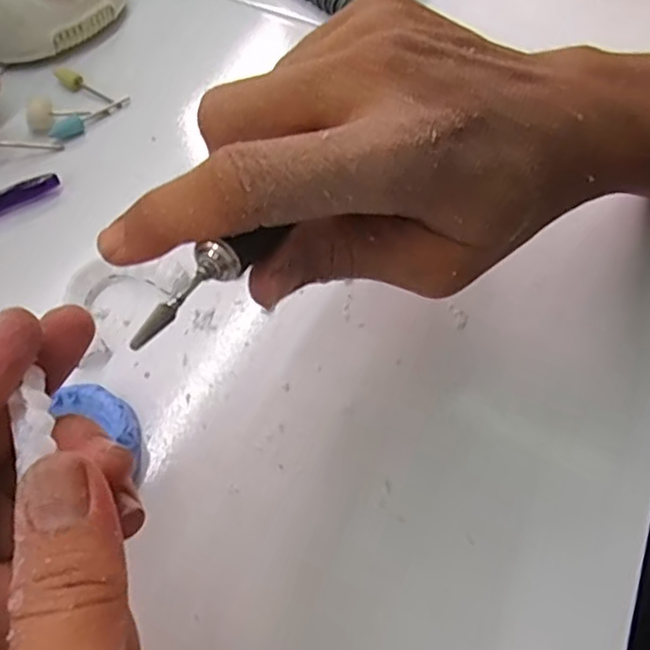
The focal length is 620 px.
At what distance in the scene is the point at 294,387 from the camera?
10.52 inches

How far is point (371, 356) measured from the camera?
27.4 cm

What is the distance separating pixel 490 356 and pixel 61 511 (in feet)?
0.62

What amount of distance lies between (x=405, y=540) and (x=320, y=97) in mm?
163

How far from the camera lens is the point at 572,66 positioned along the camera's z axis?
8.66 inches

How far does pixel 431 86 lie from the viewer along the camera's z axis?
170 mm

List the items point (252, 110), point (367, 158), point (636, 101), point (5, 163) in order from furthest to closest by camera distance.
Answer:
point (5, 163)
point (636, 101)
point (252, 110)
point (367, 158)

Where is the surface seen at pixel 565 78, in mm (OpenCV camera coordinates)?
(84, -86, 210)

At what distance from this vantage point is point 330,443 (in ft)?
0.84

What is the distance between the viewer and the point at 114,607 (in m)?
0.14

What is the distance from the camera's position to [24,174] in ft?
1.07

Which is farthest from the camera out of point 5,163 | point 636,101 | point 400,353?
point 5,163

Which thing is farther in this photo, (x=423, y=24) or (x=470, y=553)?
(x=470, y=553)

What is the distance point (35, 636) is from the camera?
0.443ft

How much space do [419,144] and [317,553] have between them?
6.10 inches

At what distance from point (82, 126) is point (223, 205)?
22.6 cm

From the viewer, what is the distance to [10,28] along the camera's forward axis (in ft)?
1.12

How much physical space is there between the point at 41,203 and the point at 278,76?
0.19 m

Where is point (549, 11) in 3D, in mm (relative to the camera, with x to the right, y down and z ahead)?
(209, -290, 551)

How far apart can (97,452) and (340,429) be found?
0.365 ft

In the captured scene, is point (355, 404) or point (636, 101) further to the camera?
point (355, 404)

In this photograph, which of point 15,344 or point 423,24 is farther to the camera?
point 423,24

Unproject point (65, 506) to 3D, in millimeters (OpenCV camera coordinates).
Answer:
(-60, 41, 150)
